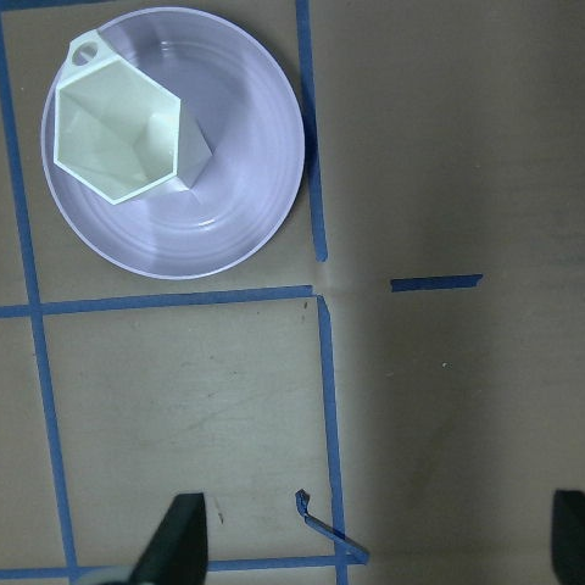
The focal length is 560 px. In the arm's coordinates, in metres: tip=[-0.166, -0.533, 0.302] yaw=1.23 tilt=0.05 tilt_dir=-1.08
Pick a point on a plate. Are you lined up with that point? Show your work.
Plate: pixel (213, 219)
Going straight down, the gripper lands at: (365, 312)
Offset right in the image: about -0.121 m
Offset up in the image: about 0.077 m
Image right, in the arm's axes = (cos(yaw), sin(yaw)) = (cos(1.23), sin(1.23)) = (0.334, 0.942)
Image up, in the arm's axes = (-sin(yaw), cos(yaw)) = (-0.942, 0.334)
Move = offset right * image right + offset up * image up = -0.121 * (0.334, 0.942) + 0.077 * (-0.942, 0.334) = (-0.113, -0.088) m
Goal = tip + move = (-0.166, -0.533) + (-0.113, -0.088) = (-0.279, -0.621) m
Distance to move = sqrt((-0.113)^2 + (-0.088)^2) = 0.143 m
Lined up (within 0.02 m)? 0.143 >= 0.02, so no
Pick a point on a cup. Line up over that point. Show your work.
Cup: pixel (116, 128)
Going straight down, the gripper lands at: (365, 312)
Offset right in the image: about -0.183 m
Offset up in the image: about 0.144 m
Image right, in the arm's axes = (cos(yaw), sin(yaw)) = (cos(1.23), sin(1.23)) = (0.334, 0.942)
Image up, in the arm's axes = (-sin(yaw), cos(yaw)) = (-0.942, 0.334)
Move = offset right * image right + offset up * image up = -0.183 * (0.334, 0.942) + 0.144 * (-0.942, 0.334) = (-0.197, -0.124) m
Goal = tip + move = (-0.166, -0.533) + (-0.197, -0.124) = (-0.363, -0.657) m
Distance to move = sqrt((-0.197)^2 + (-0.124)^2) = 0.233 m
Lined up before the move (within 0.02 m)? 0.233 >= 0.02, so no
